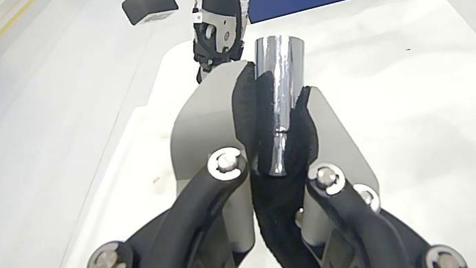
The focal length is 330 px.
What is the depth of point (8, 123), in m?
1.83
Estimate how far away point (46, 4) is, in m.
3.17
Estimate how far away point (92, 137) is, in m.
1.56
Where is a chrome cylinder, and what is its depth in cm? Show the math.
Location: (277, 56)
Endpoints: (279, 35), (279, 175)
Size in the image = 175 - 35 = 140 px
Physical size ~ 5.4 cm
Distance = focal length * physical size / size in the image = 330 * 5.4 / 140 = 12.7 cm
